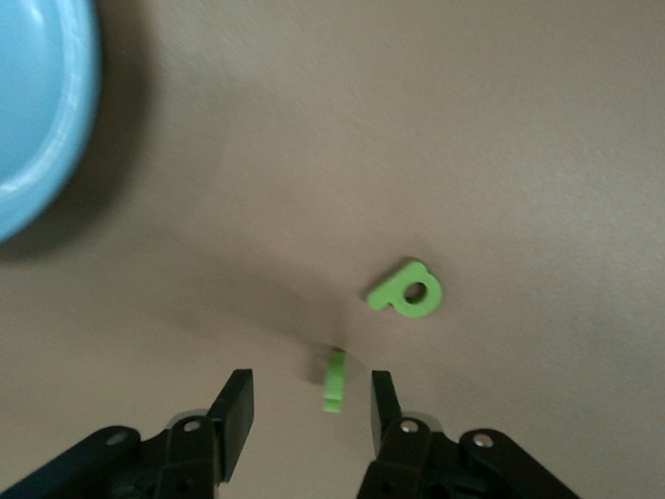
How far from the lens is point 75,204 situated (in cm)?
19.7

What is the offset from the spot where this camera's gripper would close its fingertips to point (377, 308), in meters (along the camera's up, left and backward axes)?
(0.037, -0.030, -0.027)

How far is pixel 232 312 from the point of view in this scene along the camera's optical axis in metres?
0.205

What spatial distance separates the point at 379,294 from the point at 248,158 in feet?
0.289

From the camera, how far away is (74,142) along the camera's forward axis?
0.530 feet

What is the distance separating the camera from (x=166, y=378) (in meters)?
0.217

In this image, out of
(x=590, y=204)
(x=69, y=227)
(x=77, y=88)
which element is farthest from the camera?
(x=69, y=227)

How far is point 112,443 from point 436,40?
18.5 cm

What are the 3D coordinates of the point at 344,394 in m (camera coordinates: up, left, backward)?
(-0.073, -0.005, -0.210)

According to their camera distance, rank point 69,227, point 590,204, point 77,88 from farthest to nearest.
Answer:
point 69,227 > point 590,204 > point 77,88

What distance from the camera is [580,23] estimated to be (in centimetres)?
16.4

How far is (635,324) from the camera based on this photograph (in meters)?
0.190

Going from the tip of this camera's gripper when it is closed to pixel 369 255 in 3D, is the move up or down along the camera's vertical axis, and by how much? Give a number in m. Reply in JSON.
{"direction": "up", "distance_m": 0.062}

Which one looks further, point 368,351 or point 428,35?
point 368,351

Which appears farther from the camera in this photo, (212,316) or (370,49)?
(212,316)

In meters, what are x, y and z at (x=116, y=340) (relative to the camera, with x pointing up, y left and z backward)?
(-0.046, 0.117, -0.214)

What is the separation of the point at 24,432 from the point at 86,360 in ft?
0.219

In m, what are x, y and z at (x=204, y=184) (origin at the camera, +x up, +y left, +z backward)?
(0.033, 0.063, -0.191)

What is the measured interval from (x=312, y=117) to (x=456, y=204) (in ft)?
0.251

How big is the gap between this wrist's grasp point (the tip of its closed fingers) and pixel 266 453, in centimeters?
8.1

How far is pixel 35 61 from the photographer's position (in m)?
0.177

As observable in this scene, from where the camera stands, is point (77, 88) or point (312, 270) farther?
point (312, 270)

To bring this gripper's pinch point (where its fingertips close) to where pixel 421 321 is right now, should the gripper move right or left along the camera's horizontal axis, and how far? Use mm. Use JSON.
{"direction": "right", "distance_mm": 52}

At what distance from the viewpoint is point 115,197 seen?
195 millimetres

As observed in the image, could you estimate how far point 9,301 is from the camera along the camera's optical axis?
0.214m

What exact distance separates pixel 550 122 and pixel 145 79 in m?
0.181

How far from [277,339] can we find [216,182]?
0.084 meters
